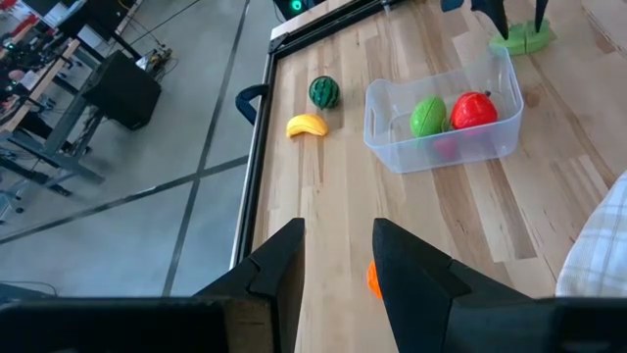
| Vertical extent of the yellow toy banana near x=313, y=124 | 3 cm |
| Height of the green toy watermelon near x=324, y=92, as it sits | 6 cm |
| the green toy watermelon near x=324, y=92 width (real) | 6 cm |
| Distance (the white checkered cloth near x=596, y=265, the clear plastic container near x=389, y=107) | 34 cm |
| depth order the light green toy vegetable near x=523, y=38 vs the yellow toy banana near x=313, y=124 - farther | The yellow toy banana |
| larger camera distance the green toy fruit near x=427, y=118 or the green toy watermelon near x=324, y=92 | The green toy watermelon |
